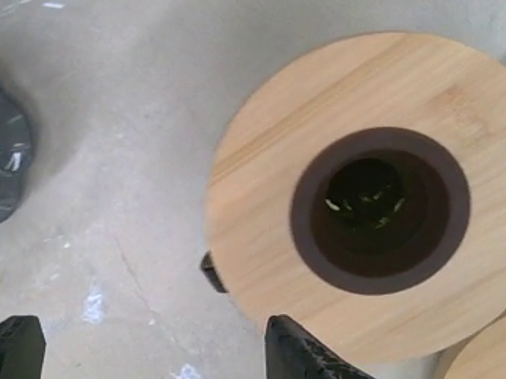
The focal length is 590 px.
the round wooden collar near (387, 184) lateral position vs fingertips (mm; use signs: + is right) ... 87
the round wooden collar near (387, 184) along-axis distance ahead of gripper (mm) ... 81
